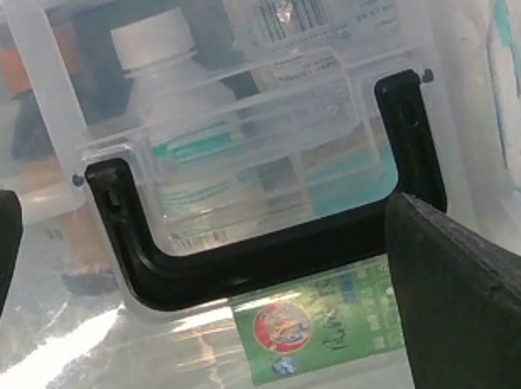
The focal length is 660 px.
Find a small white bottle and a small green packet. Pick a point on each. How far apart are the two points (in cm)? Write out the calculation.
Small white bottle: pixel (213, 206), depth: about 15.5 cm
Small green packet: pixel (333, 319), depth: about 16.7 cm
Gap in the image plane: about 4.3 cm
Depth gap = 16.7 - 15.5 = 1.2 cm
Straight-line distance = sqrt(gap in the image plane^2 + depth gap^2) = sqrt(4.3^2 + 1.2^2) = 4.5 cm
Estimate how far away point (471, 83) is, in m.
0.151
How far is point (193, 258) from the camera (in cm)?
15.8
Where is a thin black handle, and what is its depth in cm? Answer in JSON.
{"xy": [167, 282], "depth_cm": 15.8}
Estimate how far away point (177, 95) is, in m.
0.151
